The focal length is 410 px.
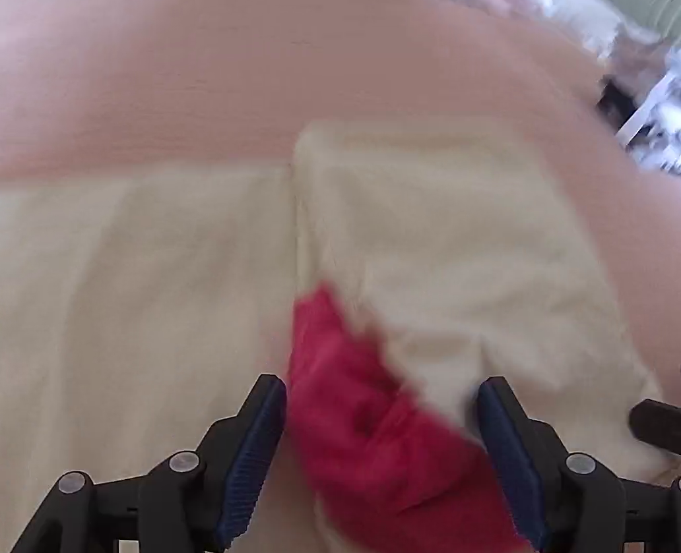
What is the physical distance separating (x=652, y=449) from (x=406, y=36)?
0.46 metres

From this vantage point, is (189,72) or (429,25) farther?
(429,25)

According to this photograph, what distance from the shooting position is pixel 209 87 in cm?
28.1

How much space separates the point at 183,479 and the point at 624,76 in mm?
515

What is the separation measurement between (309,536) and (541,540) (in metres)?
0.09

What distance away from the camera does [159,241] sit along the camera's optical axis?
7.47 inches

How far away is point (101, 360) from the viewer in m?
0.15

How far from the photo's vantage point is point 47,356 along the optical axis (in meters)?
0.14

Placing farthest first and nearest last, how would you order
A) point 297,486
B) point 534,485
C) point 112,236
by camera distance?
point 112,236 > point 297,486 > point 534,485

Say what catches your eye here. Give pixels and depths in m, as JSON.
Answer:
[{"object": "pink bedsheet", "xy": [189, 76], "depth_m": 0.289}, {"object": "cream garment", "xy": [121, 288], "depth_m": 0.171}]

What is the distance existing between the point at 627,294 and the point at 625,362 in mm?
107

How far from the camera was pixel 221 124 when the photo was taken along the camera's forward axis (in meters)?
0.25

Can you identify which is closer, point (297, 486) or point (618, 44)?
point (297, 486)

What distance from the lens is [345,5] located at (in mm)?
451

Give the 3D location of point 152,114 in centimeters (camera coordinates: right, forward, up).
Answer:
(-13.6, 25.1, 11.4)

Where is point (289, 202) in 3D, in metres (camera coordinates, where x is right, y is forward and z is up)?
(-0.028, 0.215, 0.039)

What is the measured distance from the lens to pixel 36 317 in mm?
153

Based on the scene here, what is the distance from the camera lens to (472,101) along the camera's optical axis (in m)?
0.34
